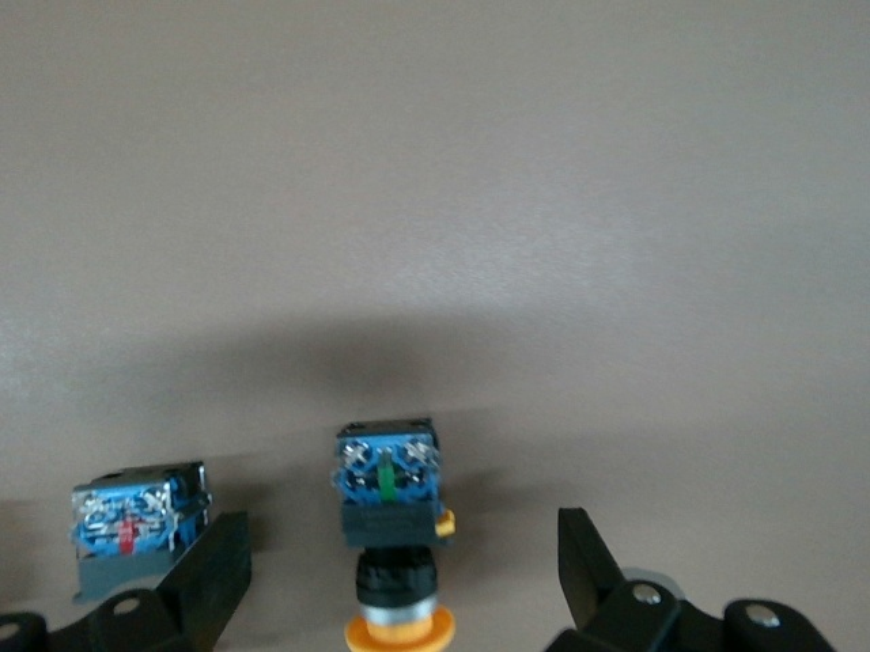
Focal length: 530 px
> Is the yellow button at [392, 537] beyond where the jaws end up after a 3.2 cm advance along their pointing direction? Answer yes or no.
No
